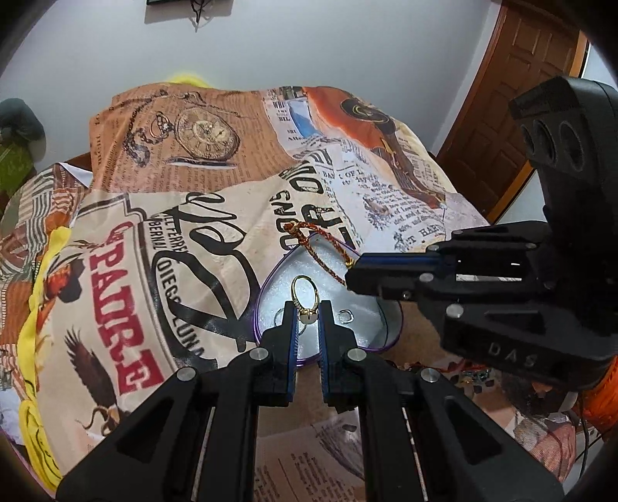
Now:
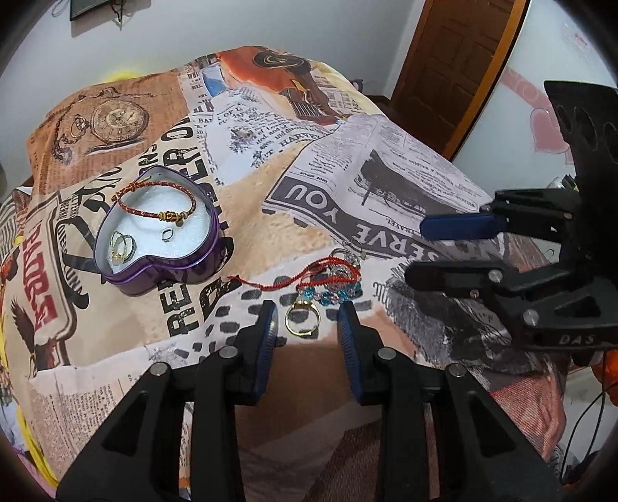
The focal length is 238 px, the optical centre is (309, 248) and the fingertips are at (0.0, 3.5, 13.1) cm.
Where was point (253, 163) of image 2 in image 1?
[396, 245]
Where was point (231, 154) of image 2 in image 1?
[371, 229]
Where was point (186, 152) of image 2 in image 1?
[323, 212]
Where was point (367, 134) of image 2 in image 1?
[466, 224]
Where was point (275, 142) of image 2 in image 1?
[414, 228]
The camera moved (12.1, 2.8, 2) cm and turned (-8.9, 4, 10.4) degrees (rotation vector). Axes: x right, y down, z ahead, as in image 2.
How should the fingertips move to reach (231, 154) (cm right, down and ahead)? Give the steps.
Match in image 1: (371, 229)
Lens distortion: too large to triangulate
Depth ≈ 21.9 cm
Right of the camera ≈ -8.0 cm
Down from the camera ≈ -9.6 cm
From the fingertips = (right, down, depth) - fingertips = (-8.0, -9.6, 21.9) - (0.0, 3.5, 13.1) = (-8.0, -13.1, 8.8) cm
Would the fingertips close on that exact spot? no
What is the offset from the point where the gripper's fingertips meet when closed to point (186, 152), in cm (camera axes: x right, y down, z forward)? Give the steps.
Match in image 1: (323, 212)
Lens distortion: too large to triangulate
Depth ≈ 21.7 cm
Right of the camera ≈ -13.4 cm
Down from the camera ≈ -10.4 cm
From the fingertips = (right, down, depth) - fingertips = (-13.4, -10.4, 21.7) - (0.0, 3.5, 13.1) = (-13.4, -13.9, 8.6) cm
Would the fingertips close on that exact spot? no
